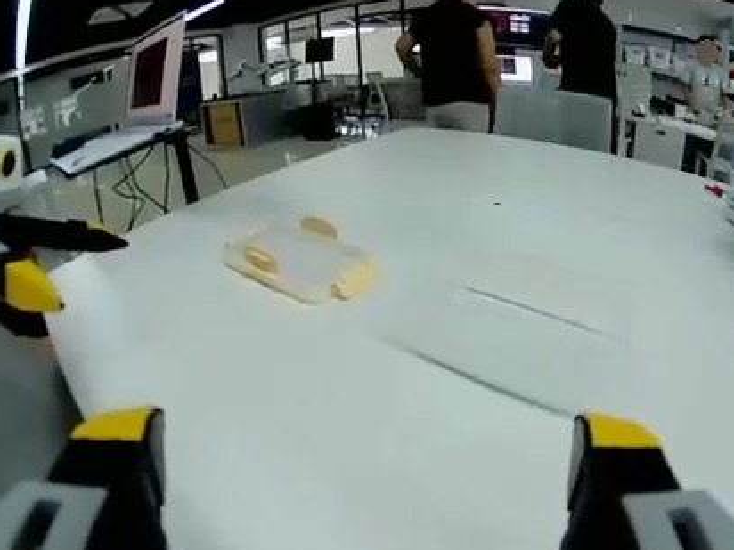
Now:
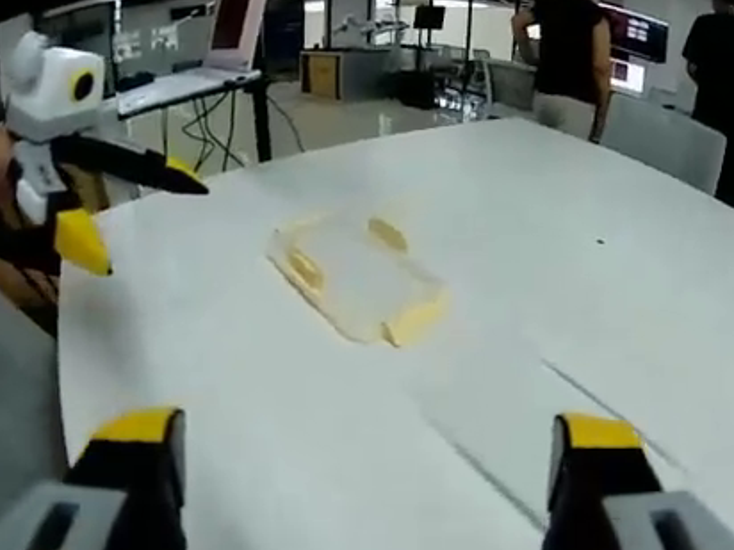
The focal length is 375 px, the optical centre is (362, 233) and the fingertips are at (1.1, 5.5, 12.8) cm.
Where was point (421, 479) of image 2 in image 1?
[393, 379]
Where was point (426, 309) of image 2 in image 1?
[361, 270]
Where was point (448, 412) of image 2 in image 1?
[399, 332]
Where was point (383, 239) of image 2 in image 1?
[316, 231]
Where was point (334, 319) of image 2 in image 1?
[290, 292]
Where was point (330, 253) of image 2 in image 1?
[276, 251]
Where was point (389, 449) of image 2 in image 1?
[361, 365]
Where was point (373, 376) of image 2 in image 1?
[333, 325]
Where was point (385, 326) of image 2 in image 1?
[335, 287]
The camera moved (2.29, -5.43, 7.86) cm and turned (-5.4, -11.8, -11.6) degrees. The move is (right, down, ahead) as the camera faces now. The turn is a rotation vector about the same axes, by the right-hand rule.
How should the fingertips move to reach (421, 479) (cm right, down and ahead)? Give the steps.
In image 1: (393, 379)
Lens distortion: too large to triangulate
Depth ≈ 18.6 cm
Right of the camera ≈ 3.5 cm
Down from the camera ≈ 14.6 cm
From the fingertips = (right, down, depth) - fingertips = (3.5, 14.6, 18.6) - (1.1, 5.5, 12.8) = (2.4, 9.1, 5.8) cm
Between the fingers? no
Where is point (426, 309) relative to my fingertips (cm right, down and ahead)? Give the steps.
In image 1: (361, 270)
Lens distortion: small
With the camera's turn undone = (361, 270) rotated by (5.4, 11.8, 11.6) degrees = (435, 242)
Parallax in y = 242 - 309 = -67 px
Pixels from centre = 242 - 233 = 9 px
Depth = (focal length * move down - pixels from centre * move ahead) / parallax = (375 * (-5.43) - 9 * 7.86) / (-67) = (-2036.25 - 70.74) / (-67) = -2106.99 / (-67) = 31.4 cm
Right of the camera ≈ 5.5 cm
Down from the camera ≈ 6.5 cm
From the fingertips = (right, down, depth) - fingertips = (5.5, 6.5, 31.4) - (1.1, 5.5, 12.8) = (4.4, 1.0, 18.6) cm
Between the fingers? no
